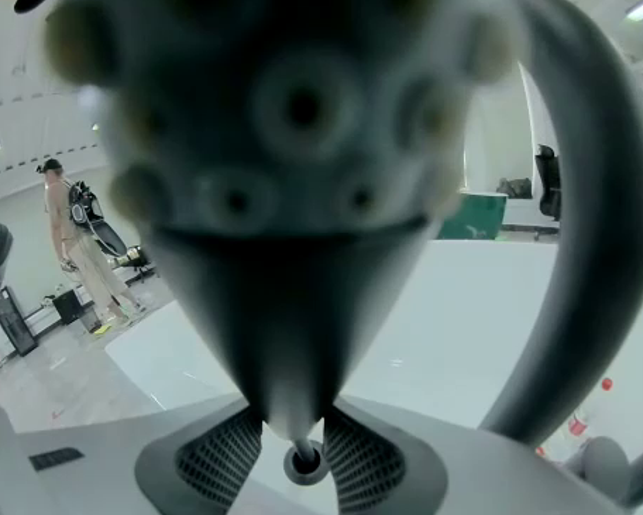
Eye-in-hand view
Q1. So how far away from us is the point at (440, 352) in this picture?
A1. 0.671 meters.

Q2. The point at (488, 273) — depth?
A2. 0.653 meters.

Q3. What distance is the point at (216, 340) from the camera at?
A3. 0.078 meters.

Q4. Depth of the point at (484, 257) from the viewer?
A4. 0.658 meters.

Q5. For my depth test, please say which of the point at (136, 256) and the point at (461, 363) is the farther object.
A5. The point at (136, 256).

